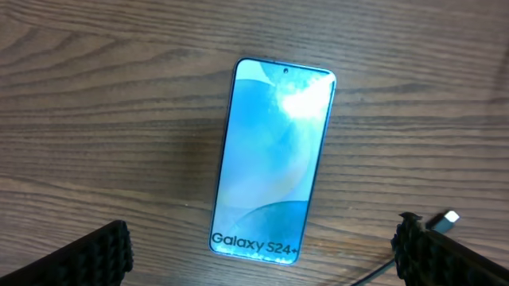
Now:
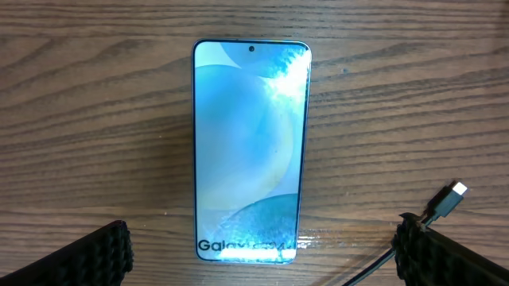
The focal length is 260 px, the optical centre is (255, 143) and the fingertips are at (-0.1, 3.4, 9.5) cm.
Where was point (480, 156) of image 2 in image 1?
[472, 189]
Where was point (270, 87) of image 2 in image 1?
[296, 106]
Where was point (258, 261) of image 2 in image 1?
[264, 260]
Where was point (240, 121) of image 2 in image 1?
[267, 131]
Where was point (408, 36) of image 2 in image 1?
[419, 78]
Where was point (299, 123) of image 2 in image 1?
[317, 139]
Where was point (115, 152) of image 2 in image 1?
[152, 144]
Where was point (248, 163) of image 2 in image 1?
[269, 169]
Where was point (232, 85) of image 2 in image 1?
[264, 99]
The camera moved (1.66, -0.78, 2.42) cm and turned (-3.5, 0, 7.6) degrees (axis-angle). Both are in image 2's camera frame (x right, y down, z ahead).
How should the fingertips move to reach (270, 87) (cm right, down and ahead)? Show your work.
Match in image 1: (296, 106)
Lens distortion: small
Corrected for the turn = (296, 106) rotated by (3.5, 0, -7.6) degrees = (290, 84)
Shift in x = 290 − 270 = 20 px
Pixels from centre = 290 − 255 = 35 px
Depth = (focal length × move right − pixels from centre × move ahead) ÷ shift = (260 × 1.66 − 35 × 2.42) ÷ 20 = (431.6 − 84.7) ÷ 20 = 346.9 ÷ 20 = 17.3 cm
Right of the camera = (x − centre x) × depth ÷ focal length = (270 − 255) × 17.3 ÷ 260 = 1.0 cm
Down from the camera = (y − centre y) × depth ÷ focal length = (87 − 143) × 17.3 ÷ 260 = -3.7 cm
Offset = (right, down, depth) − fingertips = (1.0, -3.7, 17.3) − (-0.1, 3.4, 9.5) = (1.1, -7.1, 7.8) cm
Between the fingers? no
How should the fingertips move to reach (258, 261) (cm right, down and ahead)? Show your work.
Match in image 1: (264, 260)
Lens distortion: small
Corrected for the turn = (264, 260) rotated by (3.5, 0, -7.6) degrees = (278, 239)
Shift in y = 239 − 261 = -22 px
Pixels from centre = 239 − 143 = 96 px
Depth = (focal length × move down − pixels from centre × move ahead) ÷ shift = (260 × (-0.78) − 96 × 2.42) ÷ (-22) = (-202.8 − 232.32) ÷ (-22) = -435.12 ÷ (-22) = 19.8 cm
Right of the camera = (x − centre x) × depth ÷ focal length = (258 − 255) × 19.8 ÷ 260 = 0.2 cm
Down from the camera = (y − centre y) × depth ÷ focal length = (261 − 143) × 19.8 ÷ 260 = 9.0 cm
Offset = (right, down, depth) − fingertips = (0.2, 9.0, 19.8) − (-0.1, 3.4, 9.5) = (0.3, 5.6, 10.3) cm
Between the fingers? no
